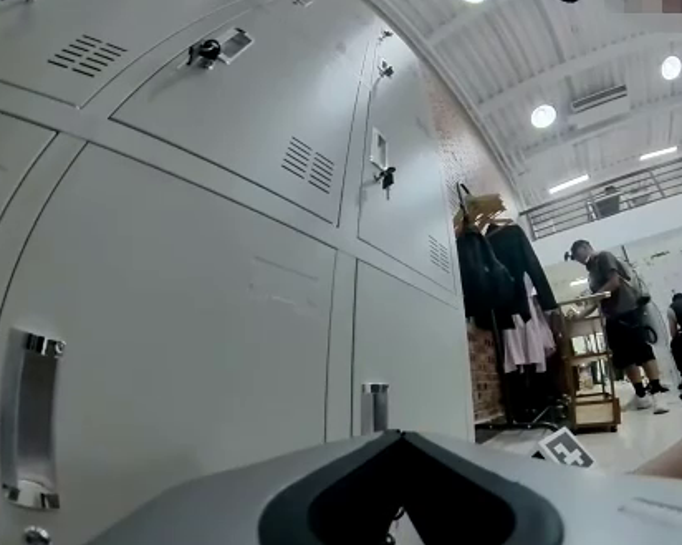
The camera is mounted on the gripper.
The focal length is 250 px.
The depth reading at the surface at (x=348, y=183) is 35 centimeters.
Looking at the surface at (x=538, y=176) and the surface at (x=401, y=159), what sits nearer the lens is the surface at (x=401, y=159).
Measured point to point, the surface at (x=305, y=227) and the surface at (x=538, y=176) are 536 centimeters apart.
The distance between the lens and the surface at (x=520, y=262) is 120 centimeters.
